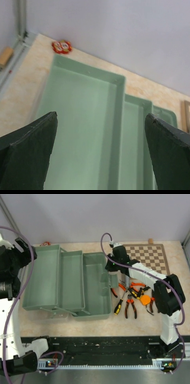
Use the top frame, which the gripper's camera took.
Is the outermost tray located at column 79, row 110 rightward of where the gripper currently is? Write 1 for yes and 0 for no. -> 0
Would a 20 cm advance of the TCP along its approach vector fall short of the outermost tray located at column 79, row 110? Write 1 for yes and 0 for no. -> 0
